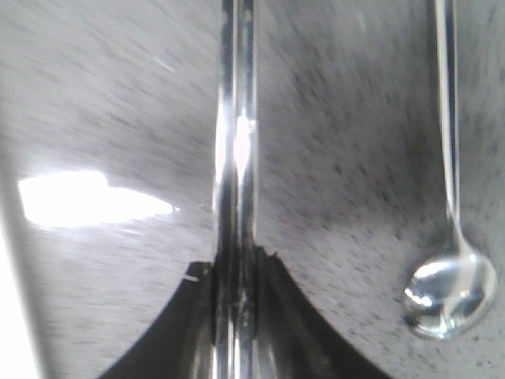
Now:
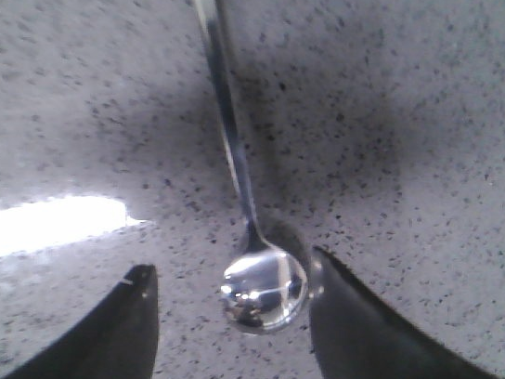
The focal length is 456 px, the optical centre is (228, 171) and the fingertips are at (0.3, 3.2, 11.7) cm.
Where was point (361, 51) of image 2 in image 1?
out of view
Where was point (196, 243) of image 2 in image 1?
[379, 236]
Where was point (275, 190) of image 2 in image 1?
[473, 189]
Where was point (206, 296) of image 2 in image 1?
[381, 293]
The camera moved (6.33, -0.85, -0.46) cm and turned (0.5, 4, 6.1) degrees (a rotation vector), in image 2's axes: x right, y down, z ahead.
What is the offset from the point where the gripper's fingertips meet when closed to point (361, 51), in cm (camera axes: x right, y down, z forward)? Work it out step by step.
Match in image 1: out of view, so can't triangulate
Depth by eye ≈ 18.5 cm
Right of the camera = (x - centre x) × depth / focal length = (361 - 228) × 18.5 / 456 = 5.4 cm
Down from the camera = (y - centre y) × depth / focal length = (51 - 171) × 18.5 / 456 = -4.9 cm
Offset = (right, down, depth) - fingertips = (5.4, -4.9, 18.5) - (0.3, 3.2, 11.7) = (5.1, -8.1, 6.8) cm
Is that point where the fingertips would close? no
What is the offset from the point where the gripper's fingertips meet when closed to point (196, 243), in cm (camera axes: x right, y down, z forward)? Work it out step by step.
Match in image 1: (379, 236)
Lens distortion: small
Corrected for the turn = (379, 236) rotated by (-0.5, -4, -6.1) degrees = (351, 224)
Parallax in x = 351 - 196 = 155 px
Pixels from centre = 351 - 228 = 123 px
Depth = (focal length × move right - pixels from centre × move ahead) / parallax = (456 × 6.33 - 123 × (-0.46)) / 155 = (2886.48 - (-56.58)) / 155 = 2943.06 / 155 = 19.0 cm
Right of the camera = (x - centre x) × depth / focal length = (196 - 228) × 19.0 / 456 = -1.3 cm
Down from the camera = (y - centre y) × depth / focal length = (243 - 171) × 19.0 / 456 = 3.0 cm
Offset = (right, down, depth) - fingertips = (-1.3, 3.0, 19.0) - (0.3, 3.2, 11.7) = (-1.6, -0.2, 7.3) cm
Is that point where the fingertips would close? no
